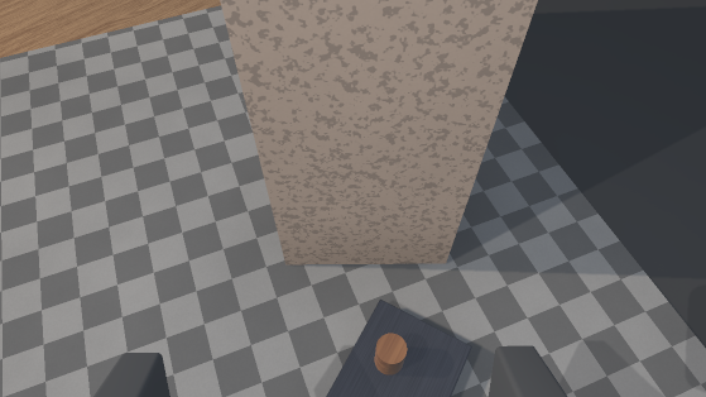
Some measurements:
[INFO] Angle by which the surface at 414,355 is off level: 0°
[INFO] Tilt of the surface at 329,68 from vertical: 0°
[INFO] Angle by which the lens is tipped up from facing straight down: 34°
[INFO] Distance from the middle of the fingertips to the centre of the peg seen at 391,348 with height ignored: 1 inch
